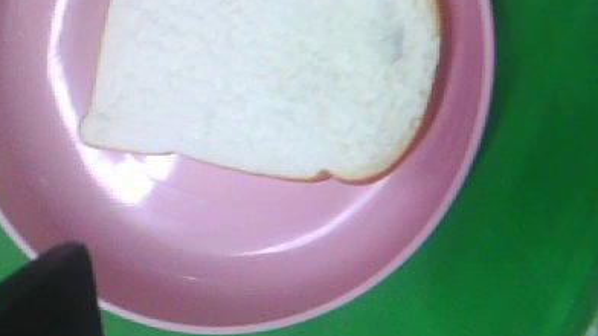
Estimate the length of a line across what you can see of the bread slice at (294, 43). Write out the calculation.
Physical span ≈ 12.6 cm
Endpoints: (110, 6), (435, 72)
Apparent span = sqrt((435 - 110)^2 + (72 - 6)^2) = 332 px
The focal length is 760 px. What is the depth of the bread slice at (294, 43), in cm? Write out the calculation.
Distance = focal length * physical span / apparent span = 760 * 12.6 / 332 = 28.8 cm
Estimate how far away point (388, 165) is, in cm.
29.2
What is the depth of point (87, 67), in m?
0.310
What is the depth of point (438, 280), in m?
0.320
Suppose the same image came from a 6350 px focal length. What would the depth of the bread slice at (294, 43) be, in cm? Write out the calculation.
Distance = focal length * physical span / apparent span = 6350 * 12.6 / 332 = 241.0 cm
